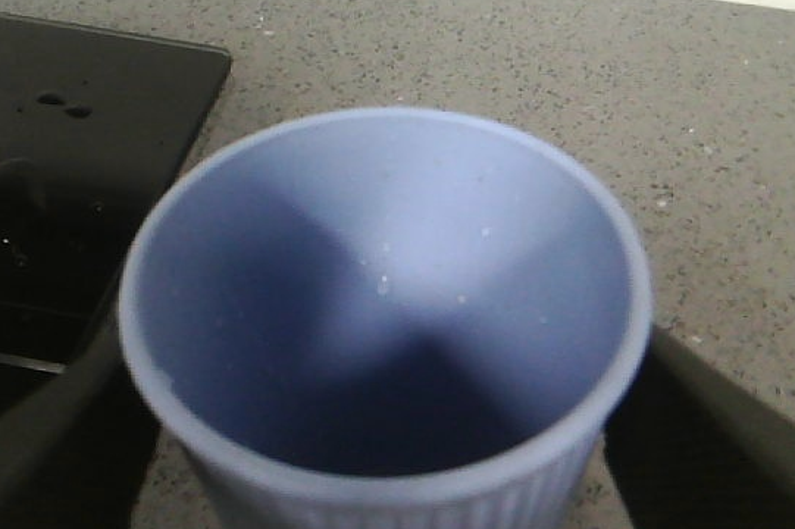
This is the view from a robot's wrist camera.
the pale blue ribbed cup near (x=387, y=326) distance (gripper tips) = 1.2 inches
